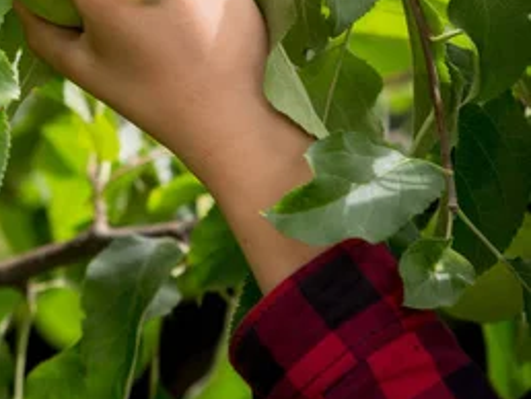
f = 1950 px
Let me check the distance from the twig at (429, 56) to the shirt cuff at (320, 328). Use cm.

13.0

